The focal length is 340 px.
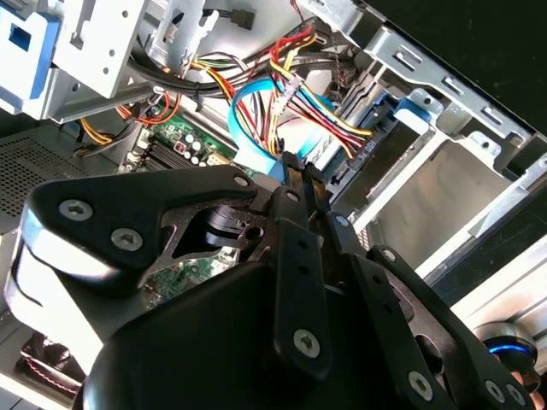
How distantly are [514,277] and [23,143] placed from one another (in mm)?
519

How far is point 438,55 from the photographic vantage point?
0.133 meters

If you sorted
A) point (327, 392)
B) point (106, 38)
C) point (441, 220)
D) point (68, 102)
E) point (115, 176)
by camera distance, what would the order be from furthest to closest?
1. point (441, 220)
2. point (68, 102)
3. point (106, 38)
4. point (115, 176)
5. point (327, 392)

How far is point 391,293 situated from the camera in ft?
0.307

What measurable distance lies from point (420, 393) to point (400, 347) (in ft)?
0.036

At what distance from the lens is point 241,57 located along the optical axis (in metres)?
0.306

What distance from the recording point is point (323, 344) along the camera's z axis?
0.220 ft

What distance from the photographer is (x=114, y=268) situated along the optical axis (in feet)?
0.219

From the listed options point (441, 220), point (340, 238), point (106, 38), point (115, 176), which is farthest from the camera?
point (441, 220)

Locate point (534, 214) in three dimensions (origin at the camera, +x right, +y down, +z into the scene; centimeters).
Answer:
(12.1, 0.5, 15.4)

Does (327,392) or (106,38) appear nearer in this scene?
(327,392)

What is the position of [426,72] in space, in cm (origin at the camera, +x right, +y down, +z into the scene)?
(6.5, -5.5, 14.1)

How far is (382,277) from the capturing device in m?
0.099

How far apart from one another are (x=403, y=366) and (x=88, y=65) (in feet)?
0.618

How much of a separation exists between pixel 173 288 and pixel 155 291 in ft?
0.085

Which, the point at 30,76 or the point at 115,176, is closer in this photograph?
the point at 115,176

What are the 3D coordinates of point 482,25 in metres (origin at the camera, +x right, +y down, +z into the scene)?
(0.080, -0.068, 0.127)

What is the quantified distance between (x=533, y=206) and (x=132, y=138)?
1.114 ft

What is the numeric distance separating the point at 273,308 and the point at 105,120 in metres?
0.345

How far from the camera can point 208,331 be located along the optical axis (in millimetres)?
66

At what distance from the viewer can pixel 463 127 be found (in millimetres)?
164

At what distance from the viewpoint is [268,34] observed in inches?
11.60

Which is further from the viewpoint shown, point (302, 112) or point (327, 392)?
point (302, 112)
